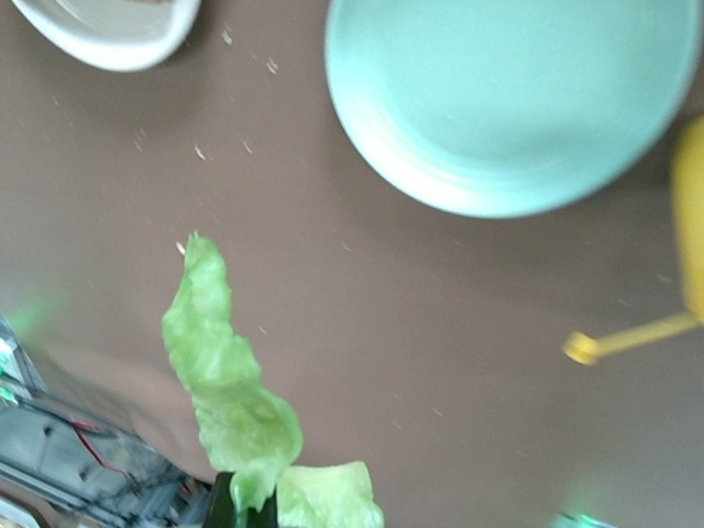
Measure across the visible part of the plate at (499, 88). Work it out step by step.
Real span ≈ 19.8 cm
Edge pixels: (330, 89), (686, 89)
Apparent span = 686 - 330 = 356 px
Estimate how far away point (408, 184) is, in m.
0.389
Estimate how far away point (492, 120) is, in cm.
35.4
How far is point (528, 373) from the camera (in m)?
0.494
